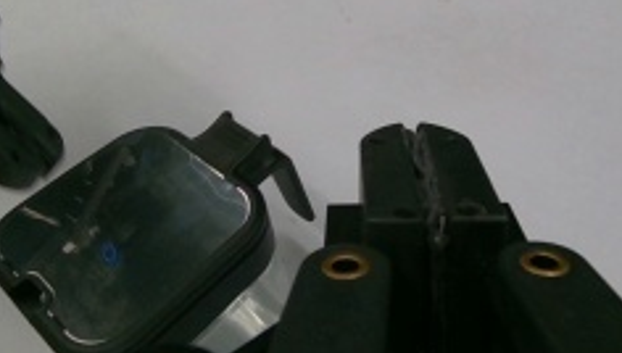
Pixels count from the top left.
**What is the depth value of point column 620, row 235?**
25.5 cm or so.

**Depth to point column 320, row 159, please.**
Depth: 31.0 cm.

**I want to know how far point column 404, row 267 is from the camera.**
I'd estimate 8.0 cm.

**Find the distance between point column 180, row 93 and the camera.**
About 36.1 cm from the camera.

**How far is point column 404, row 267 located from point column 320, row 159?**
They're about 23.2 cm apart.

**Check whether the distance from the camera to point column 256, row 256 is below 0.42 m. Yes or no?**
yes

